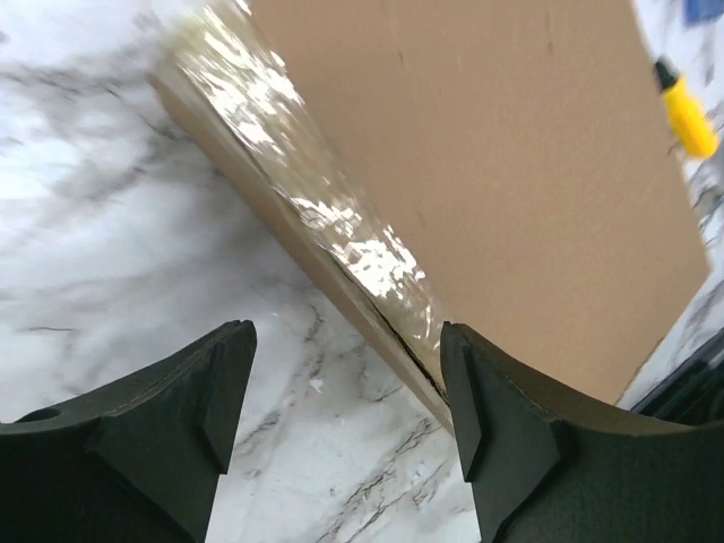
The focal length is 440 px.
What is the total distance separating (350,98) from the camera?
0.140 m

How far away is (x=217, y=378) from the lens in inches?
4.54

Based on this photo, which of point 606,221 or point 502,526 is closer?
point 502,526

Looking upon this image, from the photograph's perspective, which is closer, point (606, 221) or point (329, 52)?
point (329, 52)

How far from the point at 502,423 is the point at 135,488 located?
68 millimetres

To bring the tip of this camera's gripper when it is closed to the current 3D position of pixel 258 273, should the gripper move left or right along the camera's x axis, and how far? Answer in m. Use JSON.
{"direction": "left", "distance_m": 0.041}

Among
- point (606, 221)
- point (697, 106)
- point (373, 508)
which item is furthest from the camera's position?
point (697, 106)

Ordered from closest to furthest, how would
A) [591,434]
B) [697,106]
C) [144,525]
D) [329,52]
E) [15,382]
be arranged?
[591,434]
[144,525]
[329,52]
[15,382]
[697,106]

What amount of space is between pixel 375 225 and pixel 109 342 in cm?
11.7

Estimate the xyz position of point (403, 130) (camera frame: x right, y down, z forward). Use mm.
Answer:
(13, -50, 150)

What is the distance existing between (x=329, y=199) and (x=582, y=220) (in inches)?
4.99

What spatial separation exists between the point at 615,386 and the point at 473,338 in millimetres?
155

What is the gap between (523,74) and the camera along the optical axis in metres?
0.171

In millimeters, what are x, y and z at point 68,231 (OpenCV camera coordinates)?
(-110, -17, 162)

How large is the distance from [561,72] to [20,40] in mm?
199

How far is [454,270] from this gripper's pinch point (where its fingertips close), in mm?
50

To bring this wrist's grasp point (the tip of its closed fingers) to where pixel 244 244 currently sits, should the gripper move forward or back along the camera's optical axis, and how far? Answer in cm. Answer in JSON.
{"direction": "forward", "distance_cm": 4.5}

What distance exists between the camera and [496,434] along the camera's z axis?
9.2 centimetres

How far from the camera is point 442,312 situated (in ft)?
0.543

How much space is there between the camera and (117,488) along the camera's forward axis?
2.74 inches

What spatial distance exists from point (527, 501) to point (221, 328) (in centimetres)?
9.5

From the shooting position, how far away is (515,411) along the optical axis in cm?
8.1

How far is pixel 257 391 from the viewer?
8.21 inches

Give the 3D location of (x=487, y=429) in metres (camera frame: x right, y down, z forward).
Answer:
(0.027, 0.034, 0.099)

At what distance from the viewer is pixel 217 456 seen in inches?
4.55

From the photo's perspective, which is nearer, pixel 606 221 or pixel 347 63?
pixel 347 63

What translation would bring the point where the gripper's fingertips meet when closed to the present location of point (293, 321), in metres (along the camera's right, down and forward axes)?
(-0.028, 0.002, 0.062)
